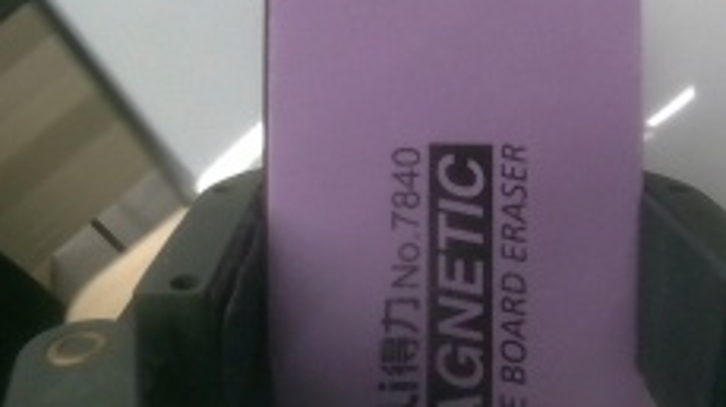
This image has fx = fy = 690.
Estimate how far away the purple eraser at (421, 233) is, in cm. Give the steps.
Real size ~ 4.6 cm
Endpoints: (269, 233), (636, 233)
Apparent size = 636 - 269 = 367 px
Depth = focal length * real size / apparent size = 690 * 4.6 / 367 = 8.6 cm
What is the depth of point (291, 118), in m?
0.086
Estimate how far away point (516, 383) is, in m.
0.085
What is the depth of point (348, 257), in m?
0.085
